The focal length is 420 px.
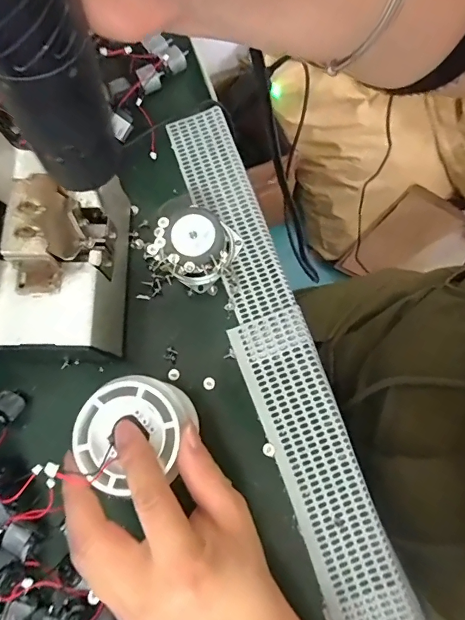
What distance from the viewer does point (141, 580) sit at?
0.194 meters

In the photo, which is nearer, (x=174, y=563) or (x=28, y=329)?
(x=174, y=563)

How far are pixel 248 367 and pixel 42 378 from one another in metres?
0.152

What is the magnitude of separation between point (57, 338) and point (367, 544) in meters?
0.233

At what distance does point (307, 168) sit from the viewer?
90.9 cm

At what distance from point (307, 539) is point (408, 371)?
0.153m

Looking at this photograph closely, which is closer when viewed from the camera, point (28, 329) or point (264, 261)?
point (28, 329)

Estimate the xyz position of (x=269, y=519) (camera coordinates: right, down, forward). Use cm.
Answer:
(2.8, 16.2, 33.8)

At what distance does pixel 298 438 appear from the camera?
11.66 inches

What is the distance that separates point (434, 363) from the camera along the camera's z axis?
34.1 cm

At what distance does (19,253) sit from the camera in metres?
0.216

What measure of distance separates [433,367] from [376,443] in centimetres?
7.9

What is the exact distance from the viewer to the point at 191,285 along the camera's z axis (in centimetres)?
31.8

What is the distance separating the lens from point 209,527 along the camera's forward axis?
214 millimetres

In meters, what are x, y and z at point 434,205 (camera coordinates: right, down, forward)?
(0.430, -0.224, 0.915)

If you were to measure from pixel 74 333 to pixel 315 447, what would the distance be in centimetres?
17.6

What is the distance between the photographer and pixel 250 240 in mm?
324

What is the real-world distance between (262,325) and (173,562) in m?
0.164

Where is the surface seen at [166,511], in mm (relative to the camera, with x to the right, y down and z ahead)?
(-30, 91, 195)

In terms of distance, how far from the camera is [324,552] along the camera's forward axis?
282 millimetres

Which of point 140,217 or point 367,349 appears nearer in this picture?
point 140,217

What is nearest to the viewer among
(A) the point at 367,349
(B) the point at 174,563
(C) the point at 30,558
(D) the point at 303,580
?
(B) the point at 174,563

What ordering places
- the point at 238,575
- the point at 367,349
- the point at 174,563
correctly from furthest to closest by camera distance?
the point at 367,349, the point at 238,575, the point at 174,563
